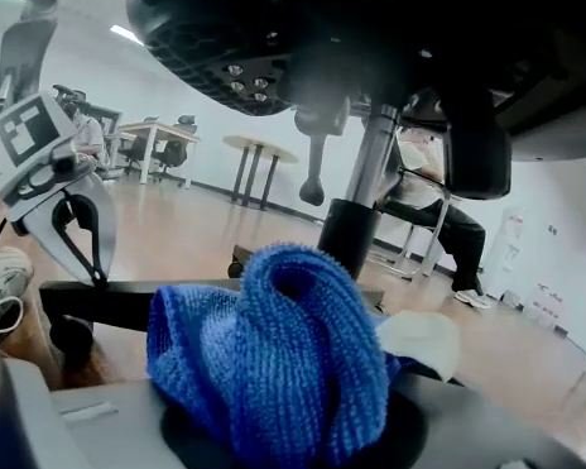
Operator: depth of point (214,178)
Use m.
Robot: 2.927
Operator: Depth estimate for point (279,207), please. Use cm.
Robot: 277.8
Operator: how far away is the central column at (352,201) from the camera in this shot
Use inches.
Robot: 6.2
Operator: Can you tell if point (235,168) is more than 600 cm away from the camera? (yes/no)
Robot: no
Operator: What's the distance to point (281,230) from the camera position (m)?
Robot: 1.461
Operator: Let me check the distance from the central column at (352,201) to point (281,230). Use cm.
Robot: 131.0
